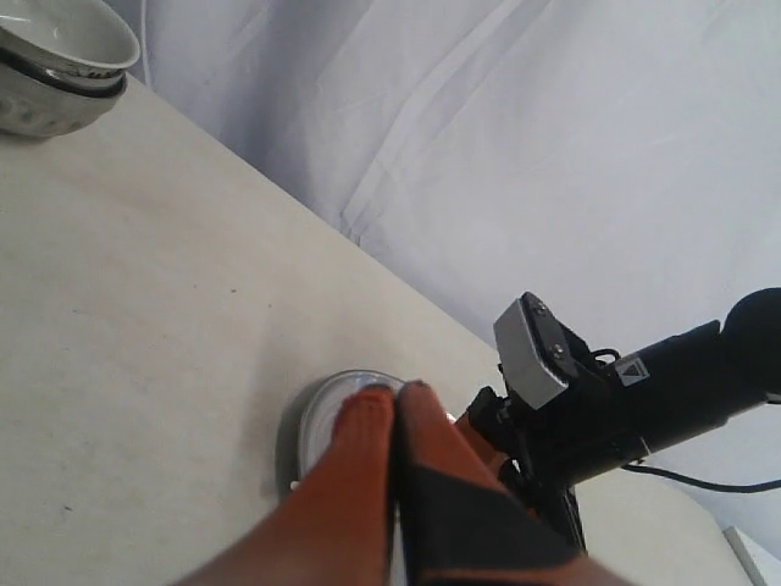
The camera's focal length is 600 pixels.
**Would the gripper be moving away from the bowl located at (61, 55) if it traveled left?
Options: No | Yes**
No

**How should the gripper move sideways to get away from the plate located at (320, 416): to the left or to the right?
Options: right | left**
right

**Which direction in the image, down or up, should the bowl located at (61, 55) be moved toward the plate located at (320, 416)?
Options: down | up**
down

